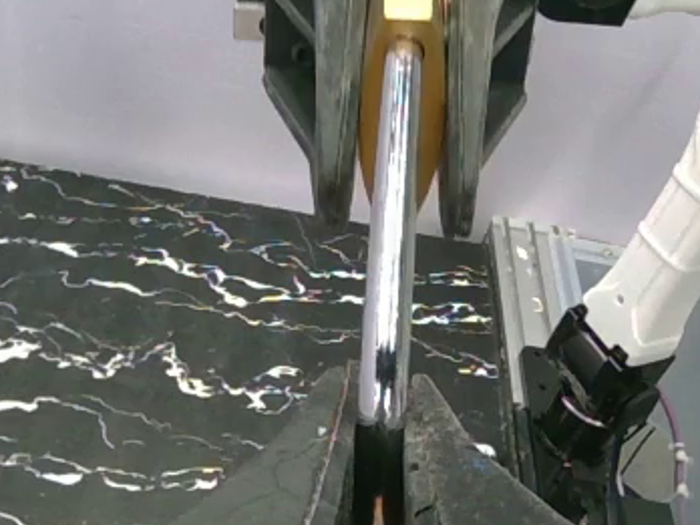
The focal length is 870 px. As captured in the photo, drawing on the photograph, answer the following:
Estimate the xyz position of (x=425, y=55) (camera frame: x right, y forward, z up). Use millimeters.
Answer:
(15, 165, 39)

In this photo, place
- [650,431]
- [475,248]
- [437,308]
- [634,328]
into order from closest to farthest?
1. [634,328]
2. [650,431]
3. [437,308]
4. [475,248]

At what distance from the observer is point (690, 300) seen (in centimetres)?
59.3

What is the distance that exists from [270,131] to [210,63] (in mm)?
90

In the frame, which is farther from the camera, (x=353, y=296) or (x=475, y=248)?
(x=475, y=248)

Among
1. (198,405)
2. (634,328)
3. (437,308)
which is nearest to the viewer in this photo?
(634,328)

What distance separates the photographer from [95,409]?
67.5 centimetres

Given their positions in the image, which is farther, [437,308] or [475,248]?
[475,248]

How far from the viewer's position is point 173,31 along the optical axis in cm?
80.6

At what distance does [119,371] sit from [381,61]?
23.16 inches

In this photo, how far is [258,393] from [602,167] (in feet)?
1.439

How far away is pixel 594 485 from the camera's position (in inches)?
27.53

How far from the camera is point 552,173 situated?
91.2 centimetres

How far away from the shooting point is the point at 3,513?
0.600m

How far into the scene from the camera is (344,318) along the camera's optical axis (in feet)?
2.624

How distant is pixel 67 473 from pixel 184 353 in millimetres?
142

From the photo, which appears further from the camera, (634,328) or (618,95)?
(618,95)

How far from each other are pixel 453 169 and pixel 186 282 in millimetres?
649

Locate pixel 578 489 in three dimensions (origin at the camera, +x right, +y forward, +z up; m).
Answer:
(0.186, 0.695, -0.184)

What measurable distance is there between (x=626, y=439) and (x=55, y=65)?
2.048ft

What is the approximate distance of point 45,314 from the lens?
736 millimetres

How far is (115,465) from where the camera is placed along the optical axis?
64.2cm

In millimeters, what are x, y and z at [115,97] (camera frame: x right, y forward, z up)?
(-226, 855, 159)
